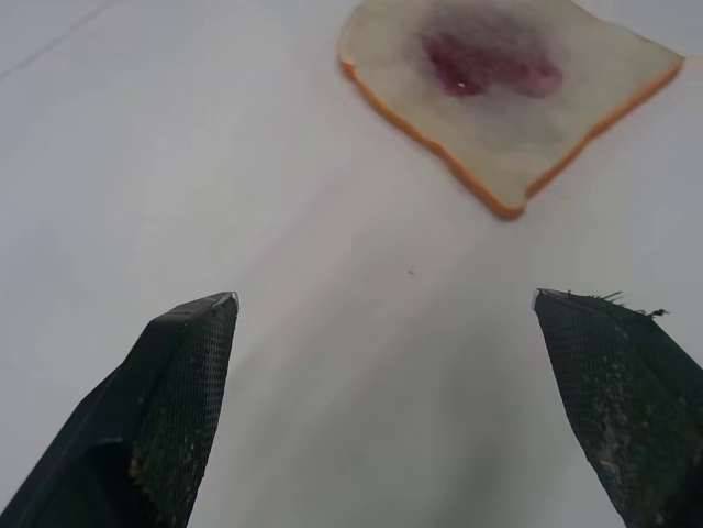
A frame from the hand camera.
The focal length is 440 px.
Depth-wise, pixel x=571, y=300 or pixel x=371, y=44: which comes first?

Pixel x=571, y=300

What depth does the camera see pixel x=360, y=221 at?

Approx. 18cm

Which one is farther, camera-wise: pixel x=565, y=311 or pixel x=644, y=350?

Pixel x=565, y=311

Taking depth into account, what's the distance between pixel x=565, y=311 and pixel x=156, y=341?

Approx. 8cm

